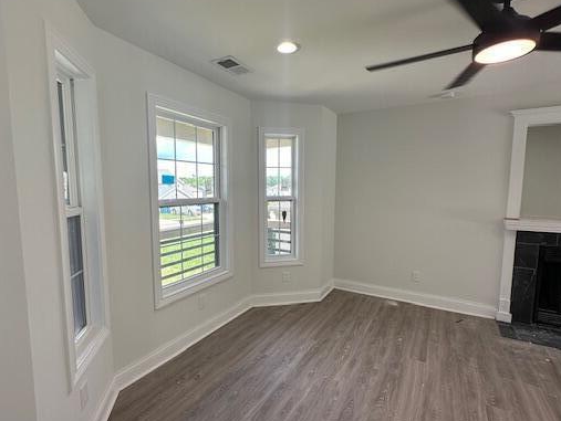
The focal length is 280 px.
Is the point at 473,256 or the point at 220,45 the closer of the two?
the point at 220,45

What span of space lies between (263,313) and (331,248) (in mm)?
1438

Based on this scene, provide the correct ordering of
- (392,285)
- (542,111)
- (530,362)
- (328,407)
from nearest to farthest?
(328,407) < (530,362) < (542,111) < (392,285)

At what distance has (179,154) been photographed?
2637 mm

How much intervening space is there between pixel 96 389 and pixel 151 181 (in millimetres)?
1487

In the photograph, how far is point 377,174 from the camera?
399 centimetres

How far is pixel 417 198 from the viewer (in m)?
3.77

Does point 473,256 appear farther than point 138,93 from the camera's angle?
Yes

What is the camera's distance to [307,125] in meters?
3.64

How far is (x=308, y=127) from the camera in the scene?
365cm

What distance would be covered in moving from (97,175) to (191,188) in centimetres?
105

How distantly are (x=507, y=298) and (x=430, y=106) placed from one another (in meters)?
2.41

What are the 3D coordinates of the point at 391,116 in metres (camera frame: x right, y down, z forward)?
(1.45, -1.25, 3.85)

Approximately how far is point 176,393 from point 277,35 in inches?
105

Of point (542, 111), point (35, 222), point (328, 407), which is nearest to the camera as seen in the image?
point (35, 222)

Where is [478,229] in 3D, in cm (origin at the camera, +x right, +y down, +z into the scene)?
(232, 22, 347)

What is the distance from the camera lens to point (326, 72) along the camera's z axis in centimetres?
257

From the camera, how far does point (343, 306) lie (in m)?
3.69

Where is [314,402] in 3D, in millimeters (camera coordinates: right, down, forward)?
(237, 1379, 2013)

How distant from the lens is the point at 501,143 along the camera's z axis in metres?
3.30

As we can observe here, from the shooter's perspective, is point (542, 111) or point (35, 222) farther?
point (542, 111)

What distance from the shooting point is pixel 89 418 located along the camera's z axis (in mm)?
1594

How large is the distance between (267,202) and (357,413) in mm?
2365
